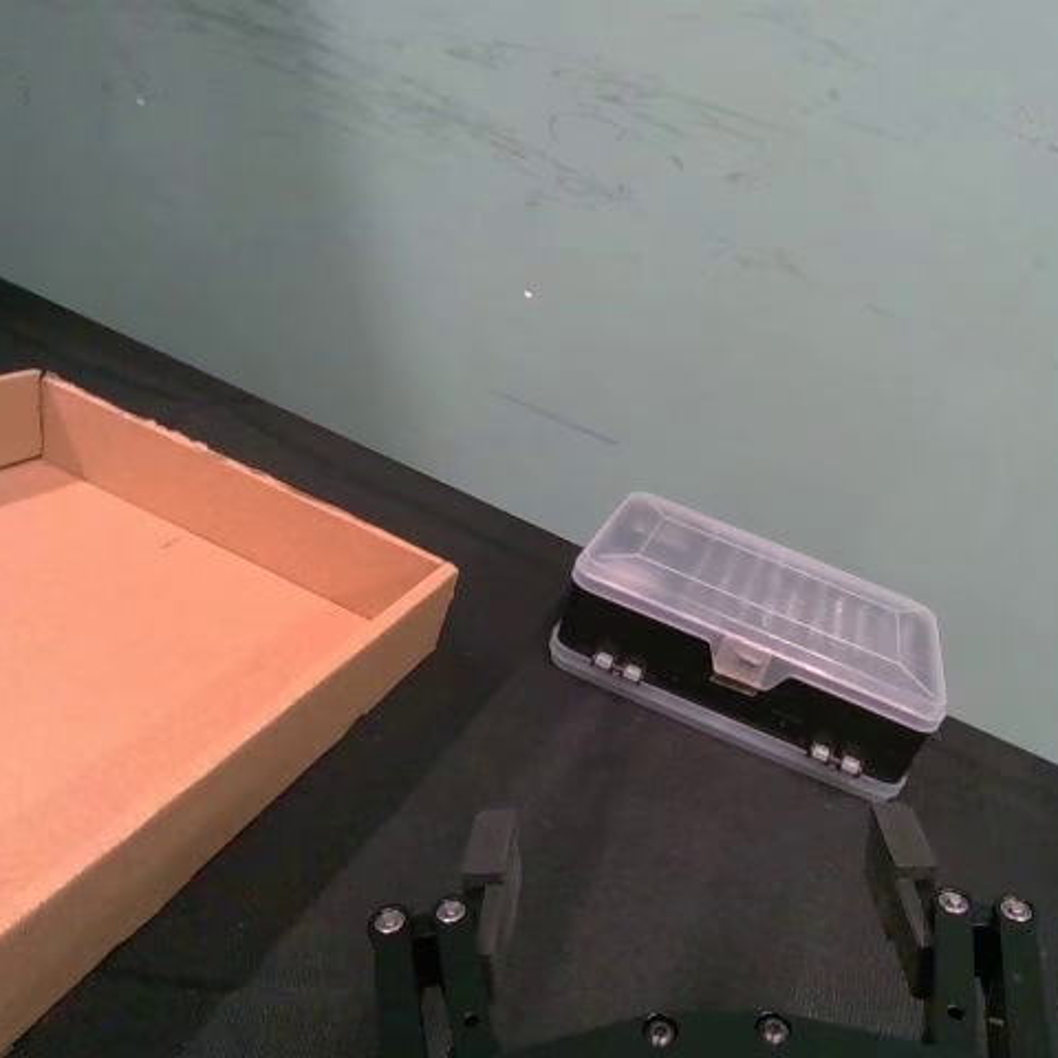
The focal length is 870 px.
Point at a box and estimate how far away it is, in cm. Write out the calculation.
Position in the image: (715, 627)
Edge pixels: (573, 567), (939, 720)
Span in the image = sqrt((939 - 573)^2 + (720 - 567)^2) = 397 px
True span ≈ 15.0 cm
Depth = focal length * true span / span in the image = 870 * 15.0 / 397 = 32.9 cm
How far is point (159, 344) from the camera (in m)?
0.85
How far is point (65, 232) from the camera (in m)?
0.84
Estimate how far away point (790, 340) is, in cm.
64.4
